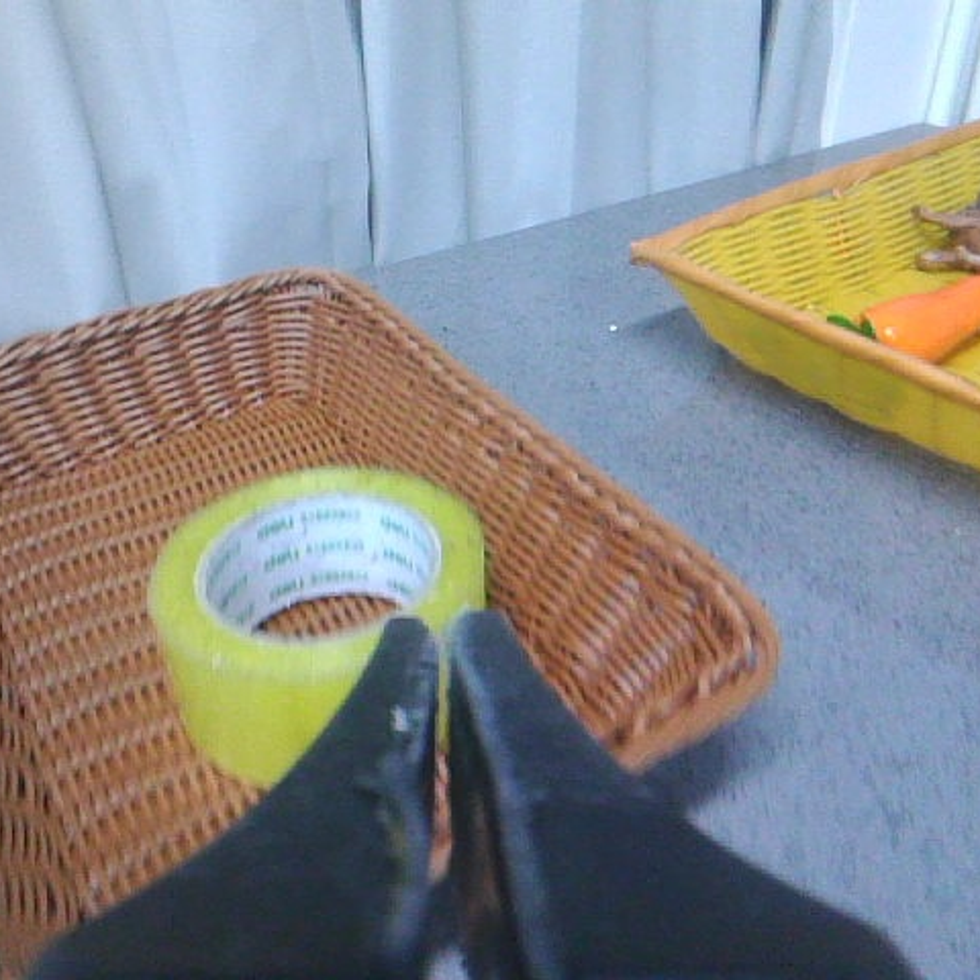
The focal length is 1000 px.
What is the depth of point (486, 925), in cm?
6.7
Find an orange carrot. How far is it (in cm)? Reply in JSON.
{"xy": [927, 325], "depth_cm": 48.4}
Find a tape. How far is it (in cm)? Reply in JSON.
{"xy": [301, 535], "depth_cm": 36.4}
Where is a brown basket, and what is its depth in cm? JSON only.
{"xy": [15, 480], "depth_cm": 45.8}
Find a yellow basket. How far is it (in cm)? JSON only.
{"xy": [799, 254], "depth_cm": 56.4}
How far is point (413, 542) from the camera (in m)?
0.349
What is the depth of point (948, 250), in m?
0.605
